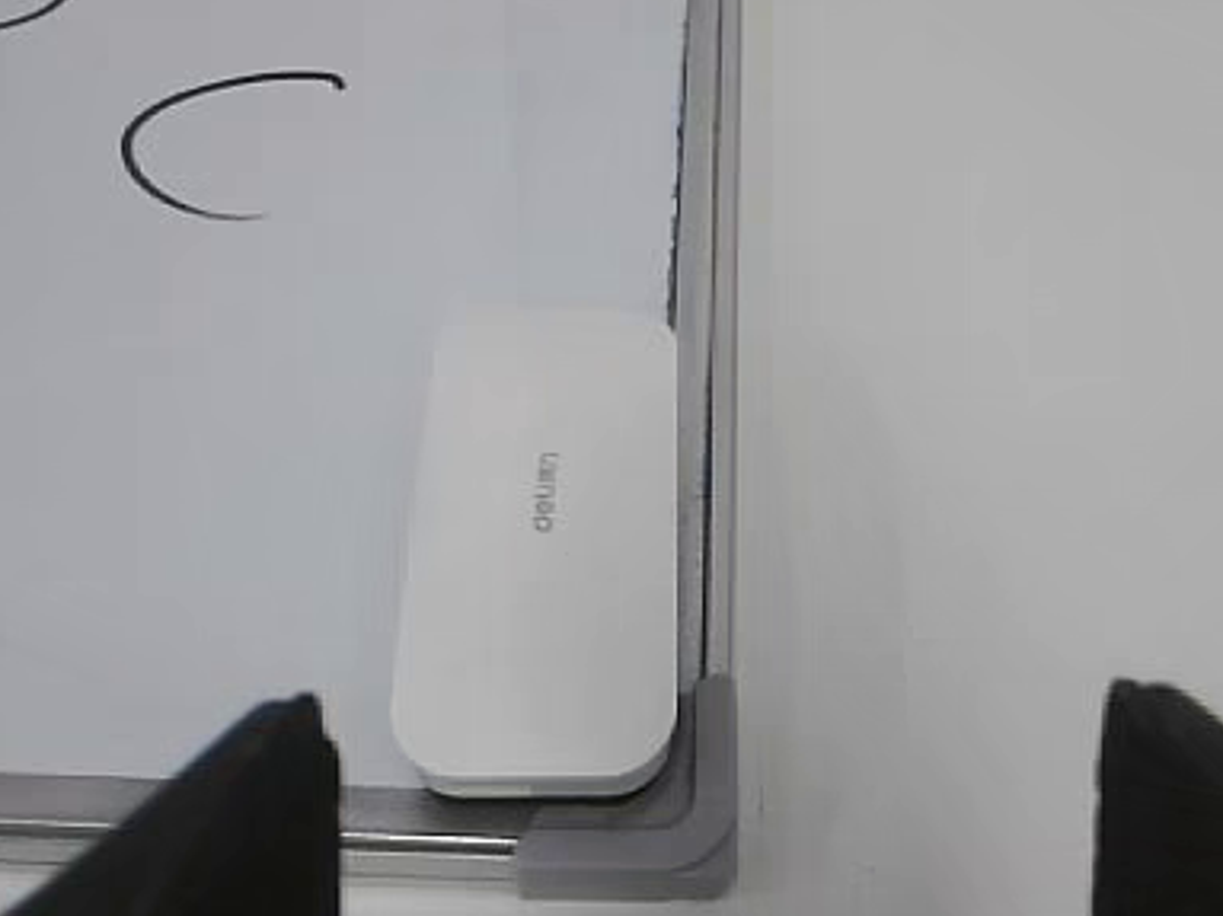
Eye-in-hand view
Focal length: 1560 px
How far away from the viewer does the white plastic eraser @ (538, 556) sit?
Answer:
0.372 m
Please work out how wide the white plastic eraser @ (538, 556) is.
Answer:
0.062 m
